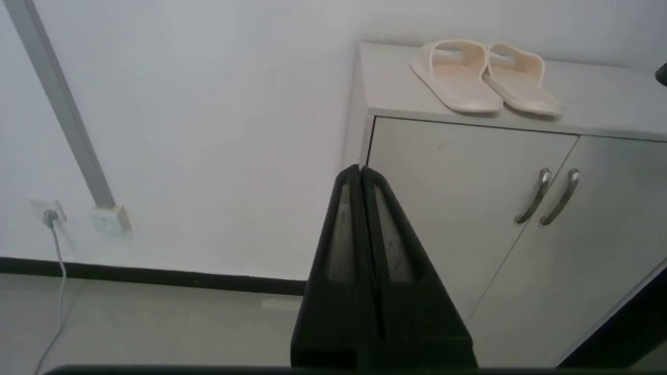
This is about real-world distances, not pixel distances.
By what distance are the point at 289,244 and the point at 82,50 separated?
57.2cm

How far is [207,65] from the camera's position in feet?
1.985

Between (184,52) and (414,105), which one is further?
(184,52)

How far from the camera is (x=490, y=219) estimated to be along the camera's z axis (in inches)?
18.19

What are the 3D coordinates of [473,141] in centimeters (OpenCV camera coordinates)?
(16.5, -5.7, 38.8)

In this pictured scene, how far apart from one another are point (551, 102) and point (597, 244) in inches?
10.29

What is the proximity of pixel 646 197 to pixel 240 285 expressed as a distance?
2.866 ft

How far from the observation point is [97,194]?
2.467 feet

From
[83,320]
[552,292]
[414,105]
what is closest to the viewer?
[414,105]

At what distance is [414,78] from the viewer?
44.8cm

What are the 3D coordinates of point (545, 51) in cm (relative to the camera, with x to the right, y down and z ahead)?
(39.0, -25.2, 60.4)

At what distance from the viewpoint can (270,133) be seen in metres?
0.680

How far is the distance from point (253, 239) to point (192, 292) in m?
0.265

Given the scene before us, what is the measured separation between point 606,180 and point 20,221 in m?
1.180

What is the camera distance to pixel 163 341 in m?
0.849

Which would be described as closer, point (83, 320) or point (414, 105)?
point (414, 105)

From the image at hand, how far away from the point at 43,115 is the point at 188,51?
0.331m

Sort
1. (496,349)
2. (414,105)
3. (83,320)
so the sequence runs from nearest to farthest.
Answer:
(414,105) → (496,349) → (83,320)

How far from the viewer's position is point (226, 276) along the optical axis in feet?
3.019

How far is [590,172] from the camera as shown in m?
0.418

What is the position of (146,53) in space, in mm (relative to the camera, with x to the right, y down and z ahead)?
(-324, -242, 593)

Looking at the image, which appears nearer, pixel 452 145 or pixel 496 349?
pixel 452 145

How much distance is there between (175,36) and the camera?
1.899 ft
